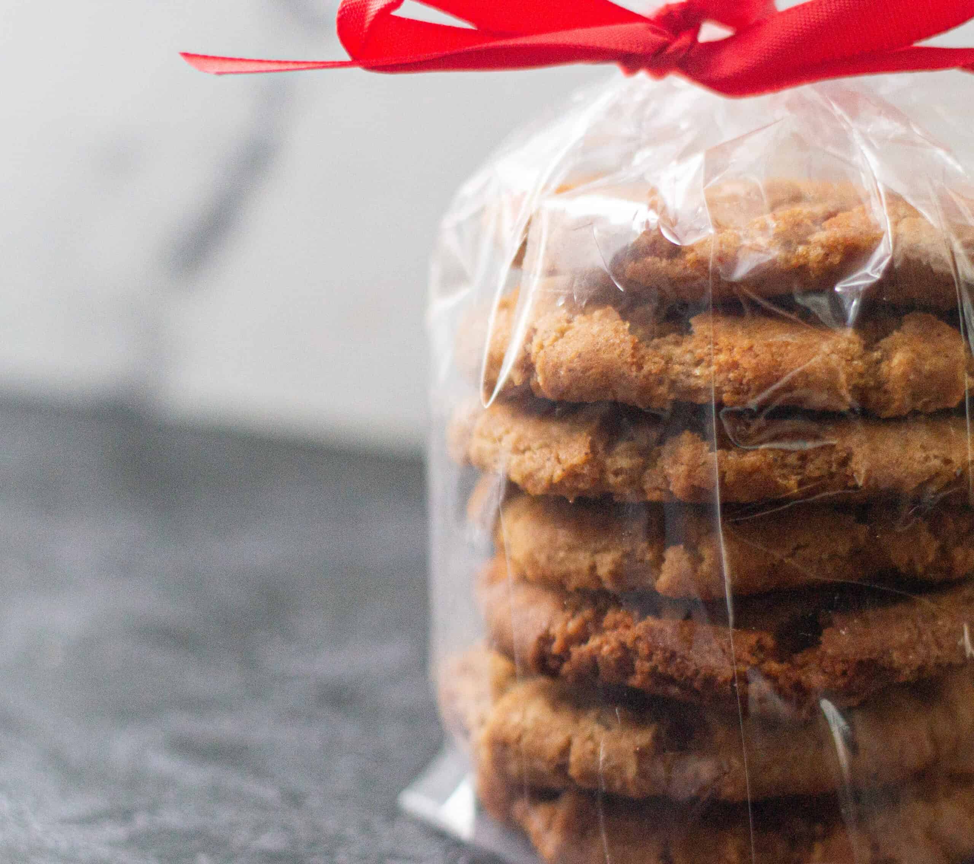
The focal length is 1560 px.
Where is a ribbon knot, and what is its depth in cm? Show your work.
Location: (663, 56)
Opposite edges: (626, 74), (698, 37)
Span in pixels = √((698 − 626)² + (74 − 37)²) = 81 px
Real span ≈ 1.1 cm
Distance = focal length × real span / span in pixels = 1560 × 1.1 / 81 = 21.2 cm
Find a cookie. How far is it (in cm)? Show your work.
Location: (721, 357)
Opposite edges: (463, 342), (966, 369)
Span in pixels = √((966 − 463)² + (369 − 342)²) = 504 px
Real span ≈ 6.3 cm
Distance = focal length × real span / span in pixels = 1560 × 6.3 / 504 = 19.5 cm
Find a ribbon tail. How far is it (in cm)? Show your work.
Location: (257, 64)
Opposite edges: (179, 54), (358, 64)
Span in pixels = √((358 − 179)² + (64 − 54)²) = 179 px
Real span ≈ 2.6 cm
Distance = focal length × real span / span in pixels = 1560 × 2.6 / 179 = 22.7 cm
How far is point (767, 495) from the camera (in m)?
0.194
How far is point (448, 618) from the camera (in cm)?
24.7
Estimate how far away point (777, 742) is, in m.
0.200
